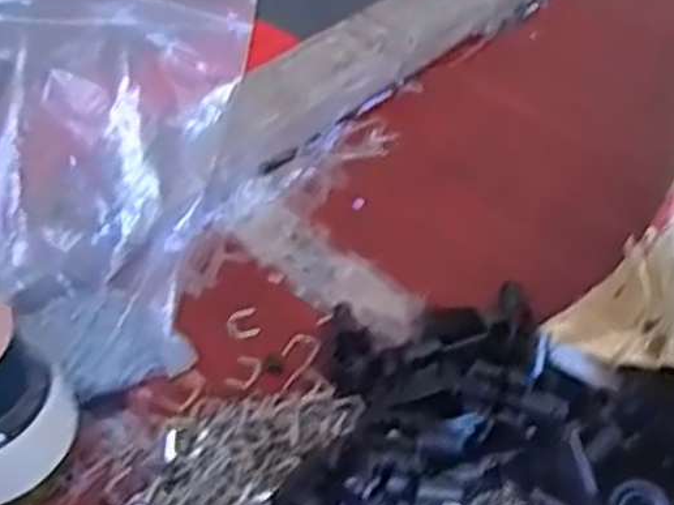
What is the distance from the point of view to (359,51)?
2.262 ft

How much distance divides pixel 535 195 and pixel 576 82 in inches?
5.66

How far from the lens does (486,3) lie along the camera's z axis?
74.2 cm

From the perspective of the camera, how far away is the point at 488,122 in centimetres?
69.1

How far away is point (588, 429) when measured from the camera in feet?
1.395

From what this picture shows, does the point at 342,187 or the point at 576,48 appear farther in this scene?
the point at 576,48

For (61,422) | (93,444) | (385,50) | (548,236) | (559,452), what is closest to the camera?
(559,452)

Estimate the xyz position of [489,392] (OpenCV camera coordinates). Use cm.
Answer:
(8.1, 7.3, 46.1)

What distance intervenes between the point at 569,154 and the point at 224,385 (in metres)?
0.315

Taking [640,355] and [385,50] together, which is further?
[385,50]

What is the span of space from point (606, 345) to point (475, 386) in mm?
73

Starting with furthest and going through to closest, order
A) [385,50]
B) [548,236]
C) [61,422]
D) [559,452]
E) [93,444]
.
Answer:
[385,50] > [548,236] > [93,444] > [61,422] > [559,452]

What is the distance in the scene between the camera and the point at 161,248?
0.529 m

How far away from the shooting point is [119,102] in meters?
0.510

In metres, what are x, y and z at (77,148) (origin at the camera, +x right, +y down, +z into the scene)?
(-0.146, -0.061, 0.526)

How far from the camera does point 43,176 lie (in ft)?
1.725

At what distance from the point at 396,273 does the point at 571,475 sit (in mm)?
208

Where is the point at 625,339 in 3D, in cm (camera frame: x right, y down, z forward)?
(14.7, 4.5, 43.6)

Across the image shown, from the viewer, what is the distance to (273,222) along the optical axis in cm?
62.3

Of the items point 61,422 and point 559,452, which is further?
point 61,422

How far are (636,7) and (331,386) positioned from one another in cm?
49.5

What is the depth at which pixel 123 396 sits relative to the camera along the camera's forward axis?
1.757 feet

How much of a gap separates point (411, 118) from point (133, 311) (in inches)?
10.98
